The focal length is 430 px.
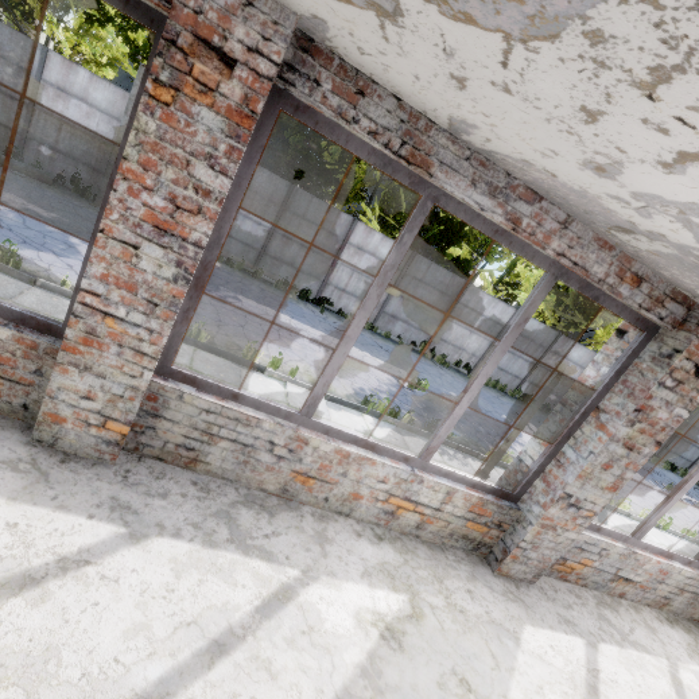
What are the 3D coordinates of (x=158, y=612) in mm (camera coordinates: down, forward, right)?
(1531, 2380, -1116)

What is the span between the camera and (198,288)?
3.11m

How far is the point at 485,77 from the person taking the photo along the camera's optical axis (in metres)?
1.98

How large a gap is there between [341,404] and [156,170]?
7.72 metres

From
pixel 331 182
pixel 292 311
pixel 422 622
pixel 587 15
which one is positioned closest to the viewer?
pixel 587 15

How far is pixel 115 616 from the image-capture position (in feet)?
7.34

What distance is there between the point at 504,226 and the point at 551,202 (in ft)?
1.17

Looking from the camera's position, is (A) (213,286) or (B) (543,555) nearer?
(B) (543,555)

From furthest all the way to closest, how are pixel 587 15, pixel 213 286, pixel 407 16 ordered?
pixel 213 286
pixel 407 16
pixel 587 15

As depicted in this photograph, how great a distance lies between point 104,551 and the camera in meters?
2.52

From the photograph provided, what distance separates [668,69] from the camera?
1356 mm

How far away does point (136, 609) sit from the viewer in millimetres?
2327

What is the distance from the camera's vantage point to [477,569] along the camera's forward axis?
452 cm

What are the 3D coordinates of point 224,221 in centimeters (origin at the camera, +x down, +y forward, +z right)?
(-88, 298, -88)

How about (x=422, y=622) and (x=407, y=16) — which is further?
(x=422, y=622)

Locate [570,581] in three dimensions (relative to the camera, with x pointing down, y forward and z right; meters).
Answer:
(2.78, 5.26, 2.62)

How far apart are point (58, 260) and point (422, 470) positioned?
352 inches

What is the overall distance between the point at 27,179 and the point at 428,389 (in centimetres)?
1462

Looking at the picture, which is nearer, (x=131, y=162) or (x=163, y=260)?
(x=131, y=162)

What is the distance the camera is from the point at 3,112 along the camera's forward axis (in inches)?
541

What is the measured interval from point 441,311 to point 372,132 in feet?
57.9

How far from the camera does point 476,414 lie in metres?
15.3

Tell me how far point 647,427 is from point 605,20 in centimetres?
390
